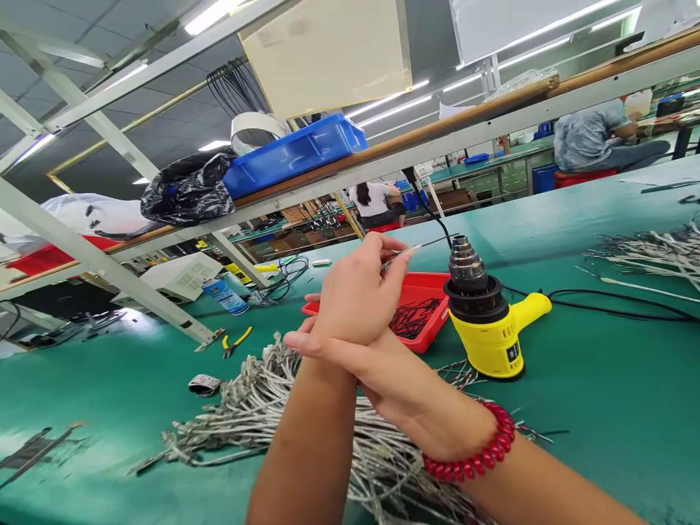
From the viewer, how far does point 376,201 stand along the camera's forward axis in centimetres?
265.7

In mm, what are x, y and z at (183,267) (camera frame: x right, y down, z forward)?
(-959, 38, 1411)

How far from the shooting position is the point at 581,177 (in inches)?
79.25

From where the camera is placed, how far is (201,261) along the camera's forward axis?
1.54 m

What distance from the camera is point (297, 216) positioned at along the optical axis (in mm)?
3724

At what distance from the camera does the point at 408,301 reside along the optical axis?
58.5 cm

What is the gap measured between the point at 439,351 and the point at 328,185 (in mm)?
442

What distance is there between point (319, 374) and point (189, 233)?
52.6 centimetres

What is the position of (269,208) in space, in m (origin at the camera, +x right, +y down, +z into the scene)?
(-0.151, -0.137, 0.444)

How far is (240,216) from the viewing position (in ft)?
1.55

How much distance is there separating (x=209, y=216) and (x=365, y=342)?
1.162 ft

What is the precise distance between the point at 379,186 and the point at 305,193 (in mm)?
2545

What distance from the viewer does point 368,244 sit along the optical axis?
0.19m

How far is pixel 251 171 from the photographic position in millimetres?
385

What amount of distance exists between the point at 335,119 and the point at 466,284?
34.2 cm

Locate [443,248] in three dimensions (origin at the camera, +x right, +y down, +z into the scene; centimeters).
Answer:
(64.6, -13.0, 151.6)

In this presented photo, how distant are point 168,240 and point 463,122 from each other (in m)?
0.65

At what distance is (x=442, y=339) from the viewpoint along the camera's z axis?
0.42 meters
